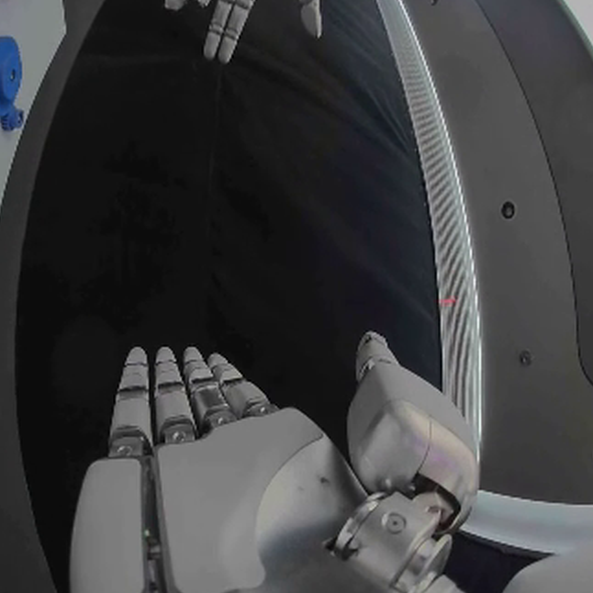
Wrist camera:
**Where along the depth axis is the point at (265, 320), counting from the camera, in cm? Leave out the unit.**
70.1

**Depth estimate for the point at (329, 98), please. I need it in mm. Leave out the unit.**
977

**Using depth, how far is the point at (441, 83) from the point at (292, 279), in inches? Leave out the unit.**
69.5

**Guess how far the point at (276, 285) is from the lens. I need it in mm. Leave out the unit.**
733

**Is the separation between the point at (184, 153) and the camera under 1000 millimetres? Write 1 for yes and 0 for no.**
1

